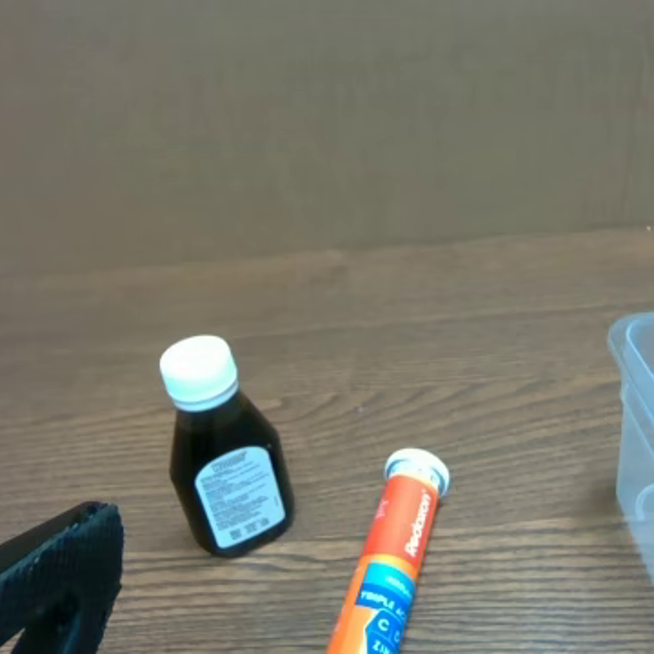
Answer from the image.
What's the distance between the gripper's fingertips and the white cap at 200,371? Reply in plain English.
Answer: approx 17.9 cm
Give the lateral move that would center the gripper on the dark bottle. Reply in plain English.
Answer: Maybe 7.8 cm left.
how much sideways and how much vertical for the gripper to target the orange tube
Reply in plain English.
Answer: 0.7 cm left and 13.0 cm down to line up with the orange tube.
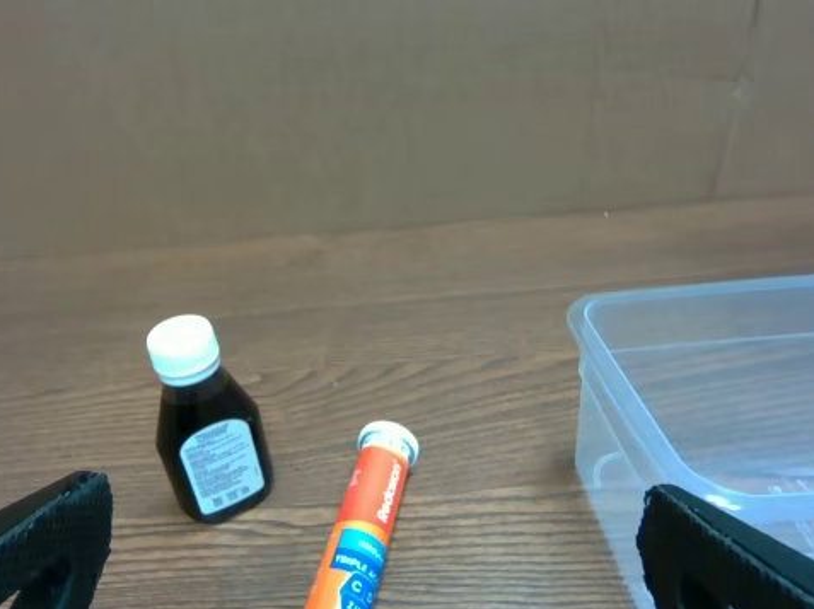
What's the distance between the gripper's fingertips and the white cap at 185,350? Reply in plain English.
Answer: approx 17.8 cm
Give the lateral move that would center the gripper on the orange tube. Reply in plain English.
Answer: Maybe 0.7 cm left.
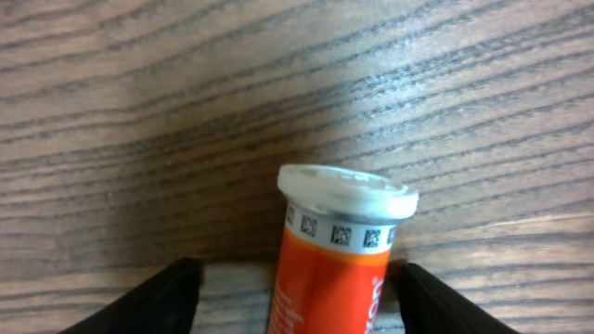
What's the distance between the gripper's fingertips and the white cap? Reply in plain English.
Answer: approx 4.5 cm
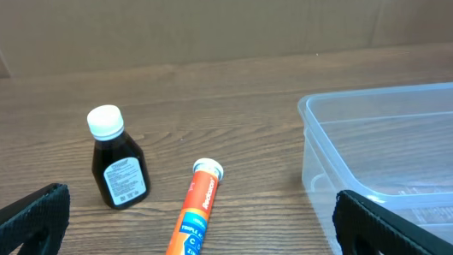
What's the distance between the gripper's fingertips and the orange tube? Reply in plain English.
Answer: approx 16.3 cm
